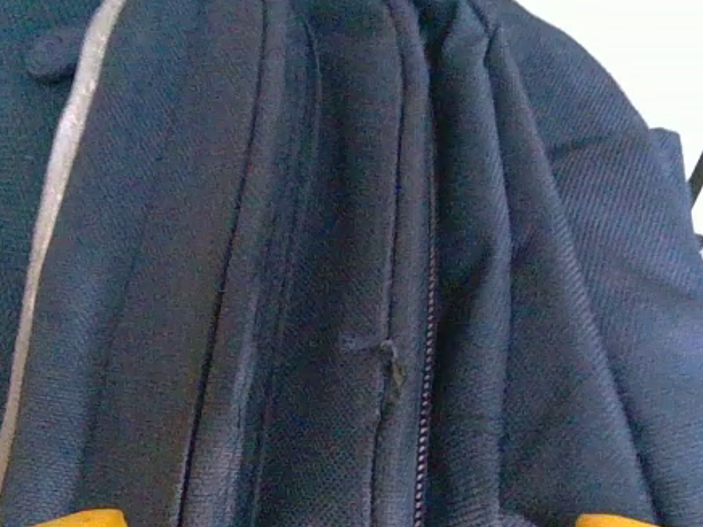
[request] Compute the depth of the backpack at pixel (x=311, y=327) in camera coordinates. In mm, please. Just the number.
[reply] 114
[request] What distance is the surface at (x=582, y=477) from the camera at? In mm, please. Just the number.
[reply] 99
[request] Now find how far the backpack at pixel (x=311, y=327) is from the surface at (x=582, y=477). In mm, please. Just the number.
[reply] 51
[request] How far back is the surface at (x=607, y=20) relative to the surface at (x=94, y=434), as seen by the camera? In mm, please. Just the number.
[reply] 74
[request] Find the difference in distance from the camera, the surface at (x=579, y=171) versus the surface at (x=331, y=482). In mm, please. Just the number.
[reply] 32
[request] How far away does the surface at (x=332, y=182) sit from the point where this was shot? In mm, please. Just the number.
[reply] 126
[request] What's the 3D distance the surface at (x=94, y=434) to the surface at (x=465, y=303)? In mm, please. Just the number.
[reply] 71
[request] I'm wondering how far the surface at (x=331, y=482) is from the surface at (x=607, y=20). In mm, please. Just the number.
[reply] 156
